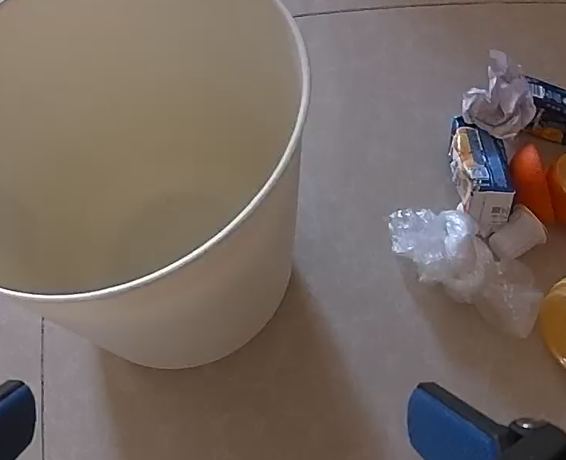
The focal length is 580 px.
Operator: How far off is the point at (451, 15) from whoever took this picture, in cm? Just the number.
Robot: 41.9
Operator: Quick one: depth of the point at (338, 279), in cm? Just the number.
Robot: 32.1
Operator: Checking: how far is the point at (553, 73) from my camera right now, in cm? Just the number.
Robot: 38.8
